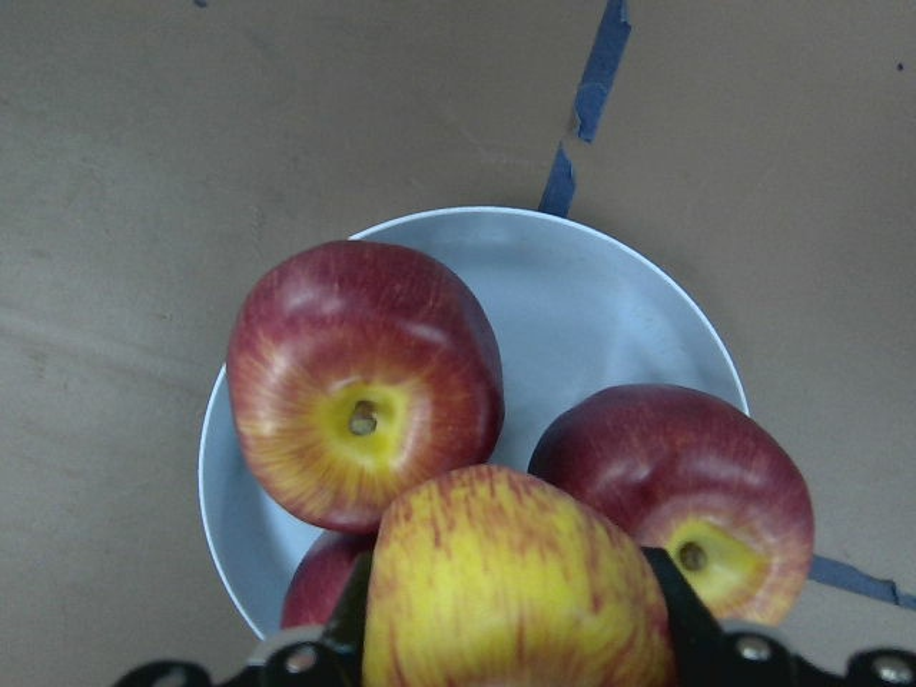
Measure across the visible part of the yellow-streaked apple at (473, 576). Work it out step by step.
Actual span: about 5.1 cm
Opposite edges: (371, 576), (654, 576)
Span in pixels = 654 - 371 = 283 px
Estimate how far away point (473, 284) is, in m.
0.21
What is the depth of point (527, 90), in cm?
21.3
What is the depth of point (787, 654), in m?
0.11
